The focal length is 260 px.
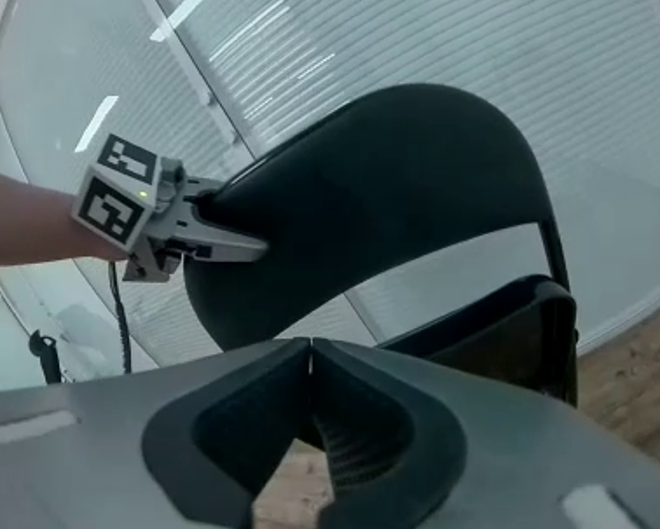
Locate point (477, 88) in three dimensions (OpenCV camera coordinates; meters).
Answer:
(0.305, -0.341, 0.416)

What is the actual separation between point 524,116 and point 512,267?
36.9 centimetres

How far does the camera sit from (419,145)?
22.2cm

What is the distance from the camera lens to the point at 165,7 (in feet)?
1.229

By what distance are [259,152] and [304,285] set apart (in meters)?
0.396

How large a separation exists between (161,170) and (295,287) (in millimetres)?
188

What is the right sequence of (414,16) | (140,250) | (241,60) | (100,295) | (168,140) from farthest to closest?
(100,295) → (168,140) → (241,60) → (414,16) → (140,250)

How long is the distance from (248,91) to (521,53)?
590 mm

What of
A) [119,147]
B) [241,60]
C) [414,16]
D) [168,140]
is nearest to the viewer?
[119,147]

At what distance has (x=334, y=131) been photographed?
22.1 cm

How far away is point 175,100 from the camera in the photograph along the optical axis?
502 mm

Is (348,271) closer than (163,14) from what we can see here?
Yes

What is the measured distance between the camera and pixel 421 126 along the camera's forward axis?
0.703 feet

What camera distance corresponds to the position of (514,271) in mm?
614

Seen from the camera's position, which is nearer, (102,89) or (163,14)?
(163,14)

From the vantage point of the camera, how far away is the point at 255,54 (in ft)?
1.415

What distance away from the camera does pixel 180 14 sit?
0.385 m

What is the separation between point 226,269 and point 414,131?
248mm

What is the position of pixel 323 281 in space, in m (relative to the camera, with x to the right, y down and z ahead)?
(-0.007, 0.020, 0.298)

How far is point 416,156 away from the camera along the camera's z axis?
22.7cm

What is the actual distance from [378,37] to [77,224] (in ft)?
1.840

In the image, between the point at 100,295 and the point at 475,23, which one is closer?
the point at 475,23

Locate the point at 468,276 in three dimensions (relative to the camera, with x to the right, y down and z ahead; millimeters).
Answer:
(354, 41, 644)
